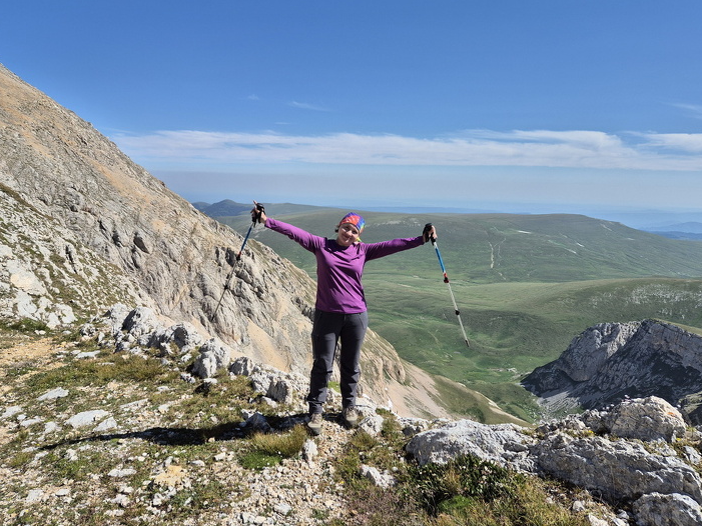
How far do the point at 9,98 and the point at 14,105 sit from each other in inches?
70.4

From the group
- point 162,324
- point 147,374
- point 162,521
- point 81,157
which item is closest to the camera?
point 162,521

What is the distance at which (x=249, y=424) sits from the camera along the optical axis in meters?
8.96

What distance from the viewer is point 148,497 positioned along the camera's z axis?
6315 mm

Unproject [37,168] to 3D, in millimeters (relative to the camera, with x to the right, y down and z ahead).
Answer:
(-42383, -12765, 46315)

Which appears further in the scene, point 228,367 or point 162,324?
point 162,324

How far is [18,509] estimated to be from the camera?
586cm

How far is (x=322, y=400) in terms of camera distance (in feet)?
28.3

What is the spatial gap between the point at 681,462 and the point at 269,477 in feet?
22.7

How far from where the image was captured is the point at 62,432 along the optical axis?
843 centimetres

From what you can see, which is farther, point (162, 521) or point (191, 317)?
point (191, 317)

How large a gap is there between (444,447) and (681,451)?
12.8ft

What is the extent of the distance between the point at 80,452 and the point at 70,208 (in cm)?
5257

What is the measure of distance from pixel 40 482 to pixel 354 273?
732cm

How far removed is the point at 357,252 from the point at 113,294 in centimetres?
2840

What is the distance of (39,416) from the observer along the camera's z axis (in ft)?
29.8

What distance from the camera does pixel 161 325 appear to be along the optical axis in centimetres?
1519

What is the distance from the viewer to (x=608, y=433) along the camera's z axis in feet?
24.2

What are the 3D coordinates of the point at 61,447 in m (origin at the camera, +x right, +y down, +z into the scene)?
(-6.46, 4.11, 7.81)

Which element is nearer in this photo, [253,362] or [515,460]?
[515,460]

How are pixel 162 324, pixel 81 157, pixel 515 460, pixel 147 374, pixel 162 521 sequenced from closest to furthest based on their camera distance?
pixel 162 521
pixel 515 460
pixel 147 374
pixel 162 324
pixel 81 157

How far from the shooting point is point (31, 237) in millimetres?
26487

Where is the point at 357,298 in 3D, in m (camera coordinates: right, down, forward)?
(0.12, 0.84, 8.53)
